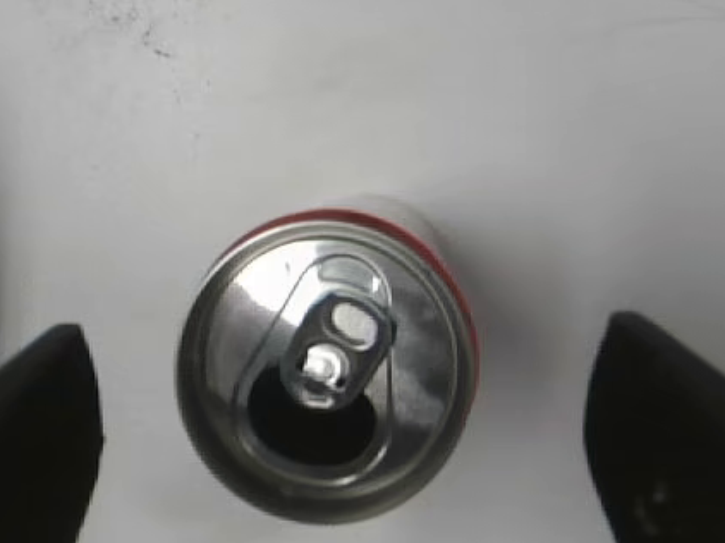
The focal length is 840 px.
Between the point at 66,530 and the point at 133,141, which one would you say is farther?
the point at 133,141

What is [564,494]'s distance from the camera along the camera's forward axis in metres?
0.30

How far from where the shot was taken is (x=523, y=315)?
29.2 centimetres

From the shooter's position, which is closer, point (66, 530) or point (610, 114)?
point (66, 530)

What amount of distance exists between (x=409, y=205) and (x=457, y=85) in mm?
44

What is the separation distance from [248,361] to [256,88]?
16.2 cm

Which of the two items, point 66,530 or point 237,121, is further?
point 237,121

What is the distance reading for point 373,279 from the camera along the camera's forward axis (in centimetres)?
14.8

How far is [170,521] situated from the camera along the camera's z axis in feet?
1.00

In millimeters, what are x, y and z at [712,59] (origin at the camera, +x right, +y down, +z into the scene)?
(117, -71, 281)

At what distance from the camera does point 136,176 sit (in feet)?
0.97

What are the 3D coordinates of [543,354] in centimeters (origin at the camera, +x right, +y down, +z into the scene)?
(6.2, 2.8, 29.2)

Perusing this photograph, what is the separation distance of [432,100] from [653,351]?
19.2cm

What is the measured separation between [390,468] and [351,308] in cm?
3.0

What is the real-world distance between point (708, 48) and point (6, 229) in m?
0.25

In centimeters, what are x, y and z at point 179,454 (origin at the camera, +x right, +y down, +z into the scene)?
(-6.5, 6.4, 30.3)

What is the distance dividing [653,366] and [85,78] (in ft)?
0.80

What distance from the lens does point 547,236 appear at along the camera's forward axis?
0.947ft

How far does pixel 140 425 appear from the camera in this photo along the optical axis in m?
0.30

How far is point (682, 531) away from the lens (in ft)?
0.32

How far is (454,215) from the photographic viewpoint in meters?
0.29
